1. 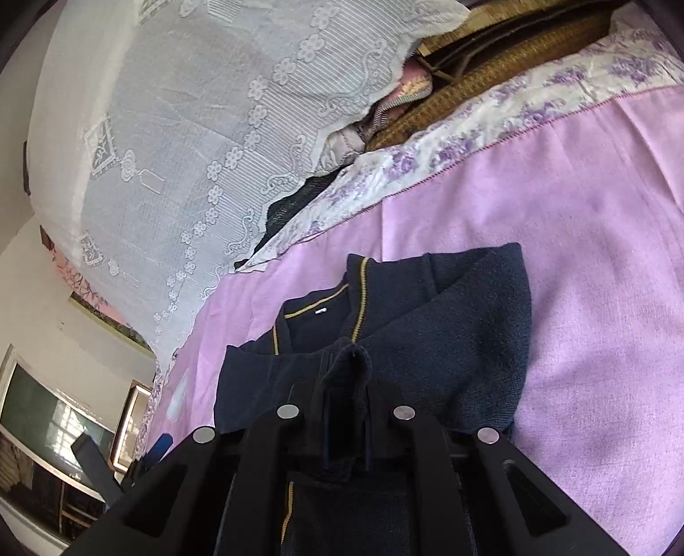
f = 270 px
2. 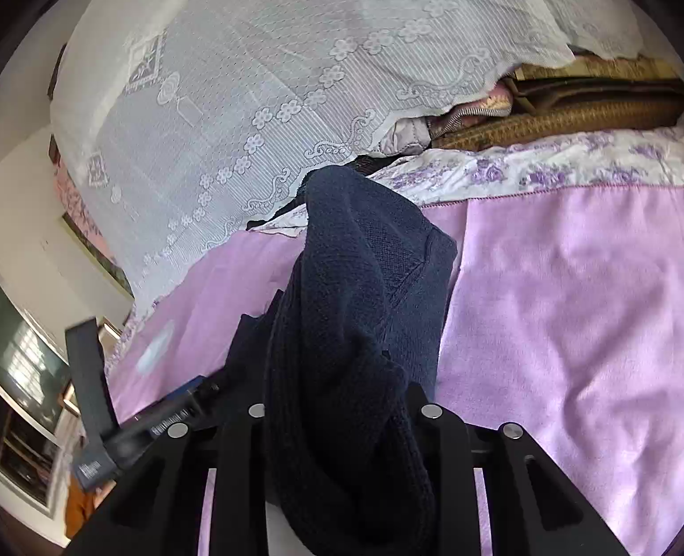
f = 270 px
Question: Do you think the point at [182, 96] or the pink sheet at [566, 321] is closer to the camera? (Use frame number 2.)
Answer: pink sheet at [566, 321]

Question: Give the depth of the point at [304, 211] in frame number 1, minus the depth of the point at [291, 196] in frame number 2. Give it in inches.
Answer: -4.3

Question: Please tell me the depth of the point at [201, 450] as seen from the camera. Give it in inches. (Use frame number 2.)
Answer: 2.4

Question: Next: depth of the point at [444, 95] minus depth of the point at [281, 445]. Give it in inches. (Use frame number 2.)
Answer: 10.2

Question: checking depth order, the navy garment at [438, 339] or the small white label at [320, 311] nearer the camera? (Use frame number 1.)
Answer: navy garment

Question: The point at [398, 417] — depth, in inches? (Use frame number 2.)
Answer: 3.1

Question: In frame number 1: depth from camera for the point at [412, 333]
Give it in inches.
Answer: 6.8

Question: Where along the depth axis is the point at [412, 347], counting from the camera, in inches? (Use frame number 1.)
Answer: 6.6

